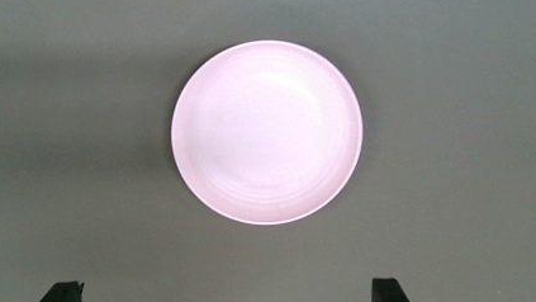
**What does the pink plate at pixel (266, 117) measure across (cm)? A rough figure will do.**
20 cm

**Camera distance of the pink plate at pixel (266, 117) (cm)? A rough figure will do.**
52 cm

